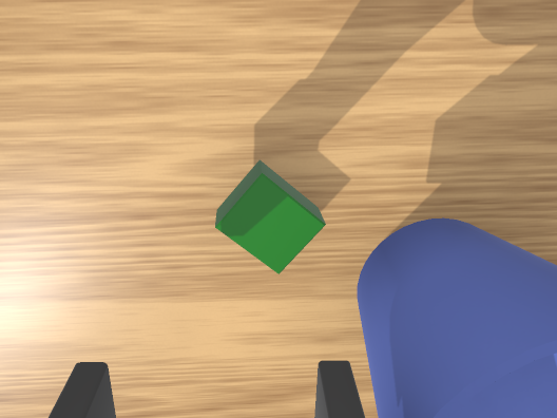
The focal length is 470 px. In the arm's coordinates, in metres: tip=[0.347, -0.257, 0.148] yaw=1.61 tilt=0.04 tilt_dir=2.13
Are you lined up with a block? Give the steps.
Block: pixel (269, 217)
Spot straight below the gripper: (222, 265)
Offset right in the picture ≈ 0.016 m
Offset up in the picture ≈ 0.025 m
Picture right, in the arm's axes = (cos(yaw), sin(yaw)) = (cos(1.61), sin(1.61)) = (-0.039, 0.999)
Picture up, in the arm's axes = (-sin(yaw), cos(yaw)) = (-0.999, -0.039)
Move = offset right · picture right + offset up · picture up = 0.016 · (-0.039, 0.999) + 0.025 · (-0.999, -0.039) = (-0.026, 0.015) m
New position = tip + move = (0.347, -0.257) + (-0.026, 0.015) = (0.321, -0.242) m
Distance to move = √((-0.026)² + 0.015²) = 0.030 m
Lined up (within 0.02 m)? 0.030 ≥ 0.02, so no
